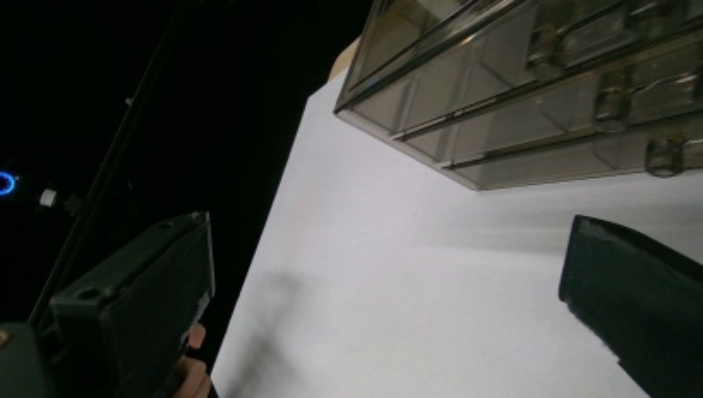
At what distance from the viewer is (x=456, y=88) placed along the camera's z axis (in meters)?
0.138

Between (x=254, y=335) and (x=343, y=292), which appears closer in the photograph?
(x=343, y=292)

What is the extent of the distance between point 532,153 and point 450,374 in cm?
12.2

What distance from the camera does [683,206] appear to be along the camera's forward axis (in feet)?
0.445

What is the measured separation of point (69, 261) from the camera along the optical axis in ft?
3.352

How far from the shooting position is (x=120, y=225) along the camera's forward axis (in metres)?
1.106

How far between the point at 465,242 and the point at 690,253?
10.6 cm

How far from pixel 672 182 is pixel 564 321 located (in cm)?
6.8

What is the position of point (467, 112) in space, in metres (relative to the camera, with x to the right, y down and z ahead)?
(0.047, -0.035, 0.150)

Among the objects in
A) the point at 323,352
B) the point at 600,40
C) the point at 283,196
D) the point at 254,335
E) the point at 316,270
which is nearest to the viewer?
the point at 600,40

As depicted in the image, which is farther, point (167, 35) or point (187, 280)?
point (167, 35)

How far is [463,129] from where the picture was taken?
0.539 ft

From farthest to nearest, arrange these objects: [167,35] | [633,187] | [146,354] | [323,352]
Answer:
[167,35] → [323,352] → [633,187] → [146,354]

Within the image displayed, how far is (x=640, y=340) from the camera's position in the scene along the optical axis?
6.7 cm

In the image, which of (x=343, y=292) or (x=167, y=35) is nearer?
(x=343, y=292)

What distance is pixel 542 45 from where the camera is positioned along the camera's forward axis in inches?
3.95

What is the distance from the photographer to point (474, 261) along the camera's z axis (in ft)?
0.695

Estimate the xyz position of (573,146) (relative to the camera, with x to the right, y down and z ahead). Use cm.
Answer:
(8.9, -2.1, 14.9)

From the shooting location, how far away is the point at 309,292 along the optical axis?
39.2 centimetres

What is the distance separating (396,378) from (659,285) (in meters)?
0.199

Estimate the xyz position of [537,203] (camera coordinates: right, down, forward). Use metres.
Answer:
(0.094, 0.002, 0.189)

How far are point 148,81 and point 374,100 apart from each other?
3.558 ft

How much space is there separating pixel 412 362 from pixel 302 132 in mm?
501
